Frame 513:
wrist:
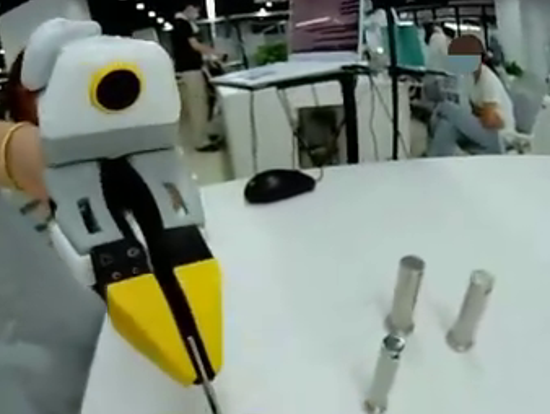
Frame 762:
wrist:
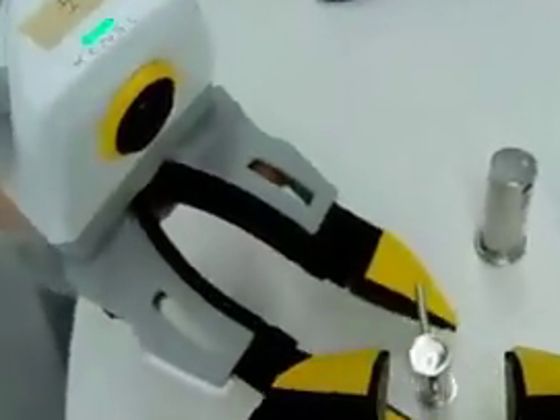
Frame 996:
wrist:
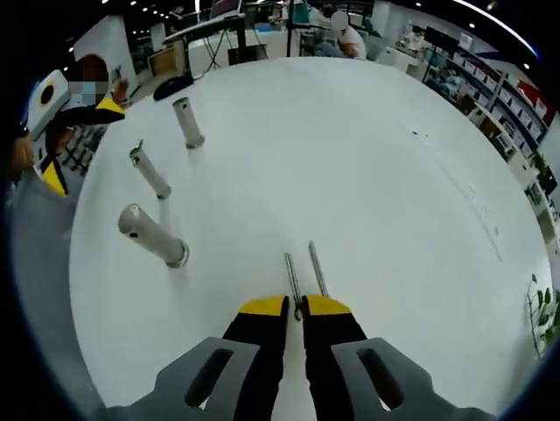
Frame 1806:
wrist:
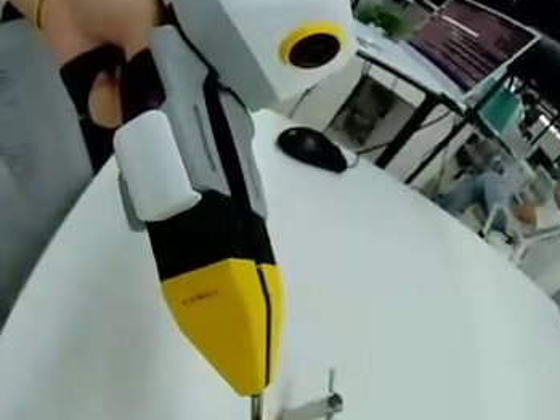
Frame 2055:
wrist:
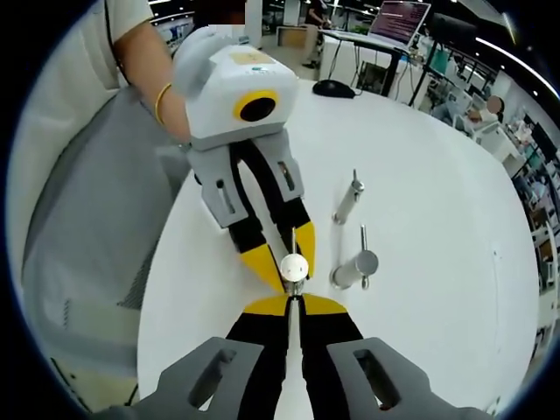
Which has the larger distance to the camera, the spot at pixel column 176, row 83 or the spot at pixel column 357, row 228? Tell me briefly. The spot at pixel column 357, row 228 is farther.
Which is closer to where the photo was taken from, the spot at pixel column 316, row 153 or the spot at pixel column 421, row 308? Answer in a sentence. The closer one is the spot at pixel column 421, row 308.
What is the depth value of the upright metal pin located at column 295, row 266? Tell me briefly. 12.0 cm or so.
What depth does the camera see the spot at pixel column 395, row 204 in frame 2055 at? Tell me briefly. About 23.2 cm.
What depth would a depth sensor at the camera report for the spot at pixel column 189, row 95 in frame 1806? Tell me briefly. 10.8 cm or so.
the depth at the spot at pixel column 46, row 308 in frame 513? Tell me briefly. It's about 24.8 cm away.
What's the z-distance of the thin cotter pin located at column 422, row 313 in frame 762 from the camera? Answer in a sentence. The camera is 15.0 cm from the thin cotter pin located at column 422, row 313 in frame 762.
